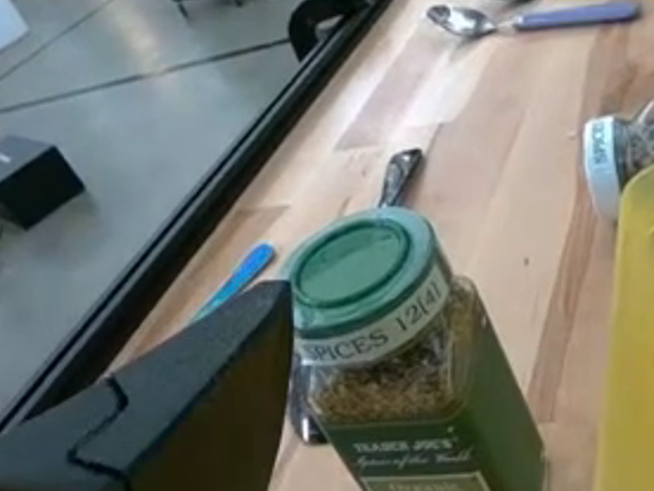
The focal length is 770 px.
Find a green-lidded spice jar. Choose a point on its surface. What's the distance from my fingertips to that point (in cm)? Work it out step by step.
Where the fingertips would meet: at (483, 310), depth: about 11.0 cm
Green-lidded spice jar: at (413, 392), depth: about 19.3 cm
Forward = object depth - fingertip depth = 19.3 - 11.0 = 8.3 cm
Right of the fingertips: about -1.0 cm
Down from the fingertips: about 3.5 cm
Distance = sqrt(forward^2 + right^2 + down^2) = sqrt(8.3^2 + (-1.0)^2 + 3.5^2) = 9.1 cm
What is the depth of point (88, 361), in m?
0.38
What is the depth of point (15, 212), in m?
3.01
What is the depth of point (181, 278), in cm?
43.2
